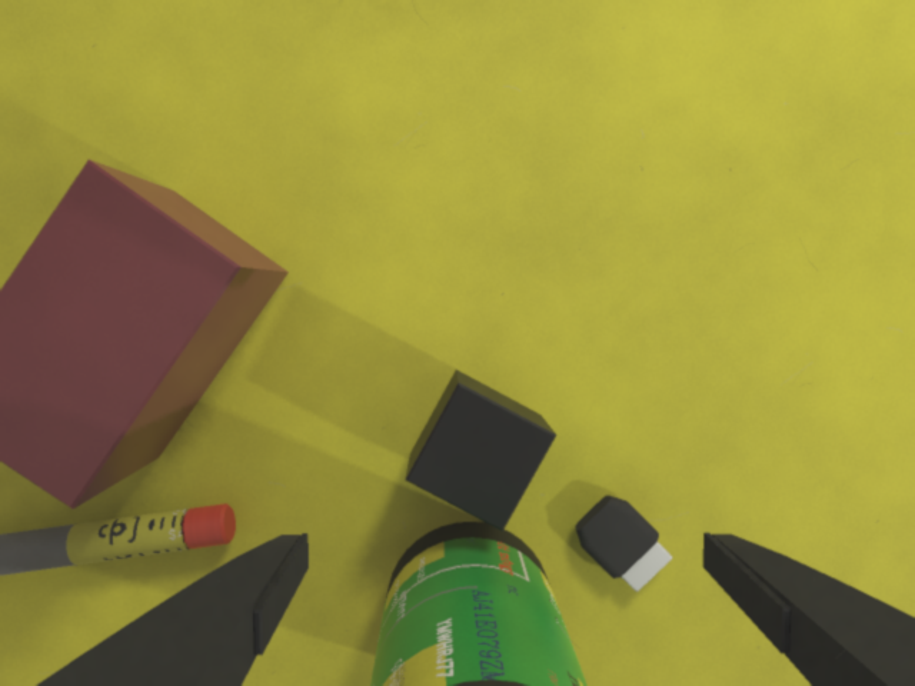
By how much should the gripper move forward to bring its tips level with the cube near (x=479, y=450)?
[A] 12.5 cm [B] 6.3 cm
B
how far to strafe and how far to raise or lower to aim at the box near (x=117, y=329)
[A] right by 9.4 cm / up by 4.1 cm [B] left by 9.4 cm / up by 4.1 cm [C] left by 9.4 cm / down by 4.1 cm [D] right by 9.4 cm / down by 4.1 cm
B
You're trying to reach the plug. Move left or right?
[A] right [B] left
A
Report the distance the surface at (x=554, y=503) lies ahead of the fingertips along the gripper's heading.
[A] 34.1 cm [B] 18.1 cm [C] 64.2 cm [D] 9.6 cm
D
